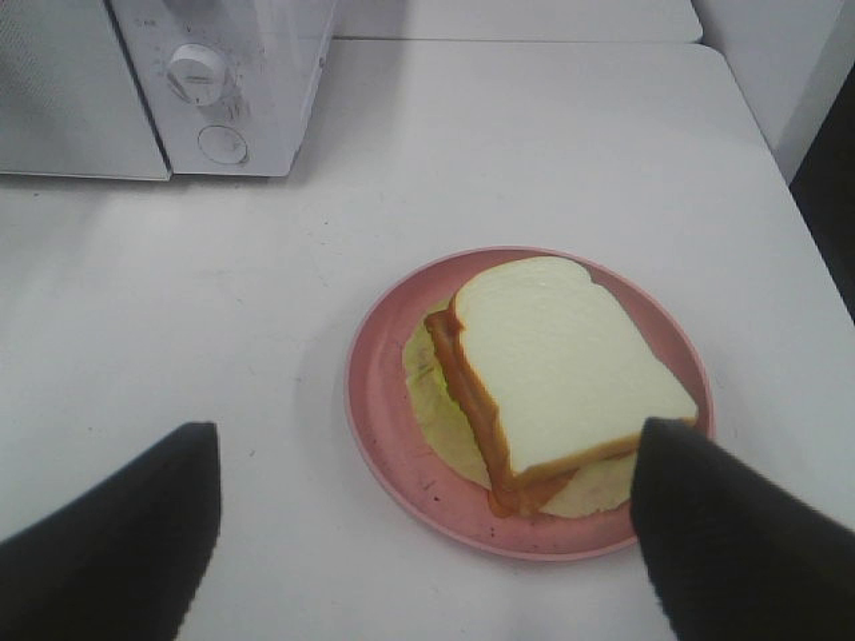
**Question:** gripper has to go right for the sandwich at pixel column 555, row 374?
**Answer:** yep

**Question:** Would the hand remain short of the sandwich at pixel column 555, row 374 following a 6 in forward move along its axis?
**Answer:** yep

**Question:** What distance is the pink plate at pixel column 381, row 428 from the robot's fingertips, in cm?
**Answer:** about 27.4 cm

